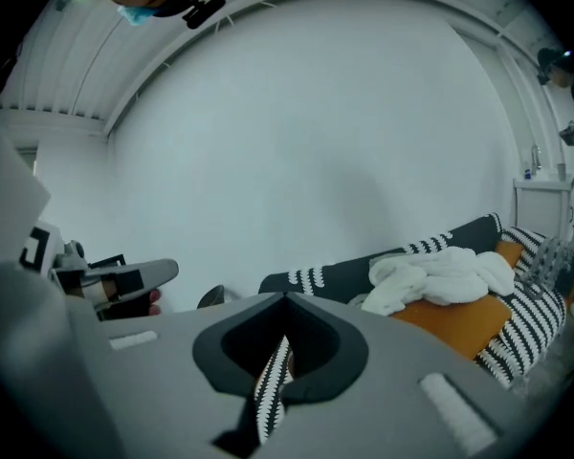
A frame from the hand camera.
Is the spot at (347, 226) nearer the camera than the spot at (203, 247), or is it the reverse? the spot at (347, 226)
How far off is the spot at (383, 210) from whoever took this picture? 23.6 inches
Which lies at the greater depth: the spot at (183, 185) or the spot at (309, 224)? the spot at (183, 185)
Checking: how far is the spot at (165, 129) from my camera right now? 30.9 inches
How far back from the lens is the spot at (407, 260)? 19.7 inches
